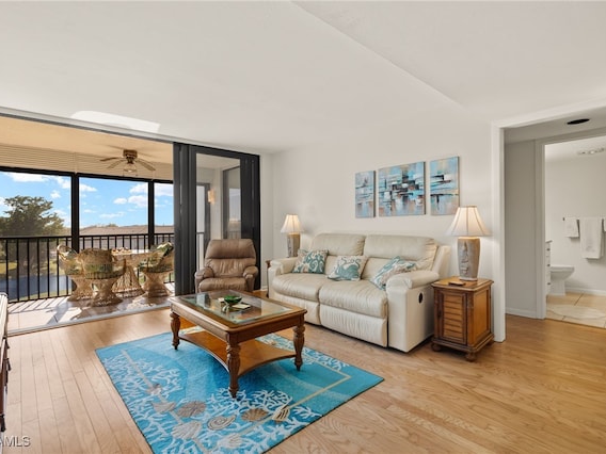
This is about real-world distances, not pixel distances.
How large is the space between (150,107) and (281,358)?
2.77m

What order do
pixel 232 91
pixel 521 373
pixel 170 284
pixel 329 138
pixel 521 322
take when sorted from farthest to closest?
1. pixel 170 284
2. pixel 329 138
3. pixel 521 322
4. pixel 232 91
5. pixel 521 373

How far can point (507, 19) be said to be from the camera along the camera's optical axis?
5.40 ft

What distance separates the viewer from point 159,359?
2667 mm

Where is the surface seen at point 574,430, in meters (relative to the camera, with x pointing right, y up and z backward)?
(1.51, -1.13, -1.79)

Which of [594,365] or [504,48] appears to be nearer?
[504,48]

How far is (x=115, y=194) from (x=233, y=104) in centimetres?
408

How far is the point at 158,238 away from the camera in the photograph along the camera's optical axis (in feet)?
21.5

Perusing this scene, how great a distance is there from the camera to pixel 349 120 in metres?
3.86

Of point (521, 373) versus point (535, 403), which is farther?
point (521, 373)

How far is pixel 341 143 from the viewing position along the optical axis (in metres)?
4.58

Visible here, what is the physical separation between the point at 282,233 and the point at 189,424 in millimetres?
3941

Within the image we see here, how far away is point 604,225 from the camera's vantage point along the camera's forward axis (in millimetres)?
5037

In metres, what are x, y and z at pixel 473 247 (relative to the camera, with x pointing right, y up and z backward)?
(1.57, -0.19, -2.95)

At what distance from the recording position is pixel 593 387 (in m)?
2.23

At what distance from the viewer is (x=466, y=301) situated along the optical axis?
2716 mm

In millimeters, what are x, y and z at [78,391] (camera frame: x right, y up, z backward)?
(-1569, -1150, -2182)

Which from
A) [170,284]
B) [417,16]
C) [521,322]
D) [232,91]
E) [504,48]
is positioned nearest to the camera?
[417,16]

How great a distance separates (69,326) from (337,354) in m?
3.06

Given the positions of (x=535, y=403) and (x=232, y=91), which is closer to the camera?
(x=535, y=403)

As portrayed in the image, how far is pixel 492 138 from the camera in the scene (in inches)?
125

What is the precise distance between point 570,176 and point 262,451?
6.30 m

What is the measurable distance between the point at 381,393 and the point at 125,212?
19.3ft
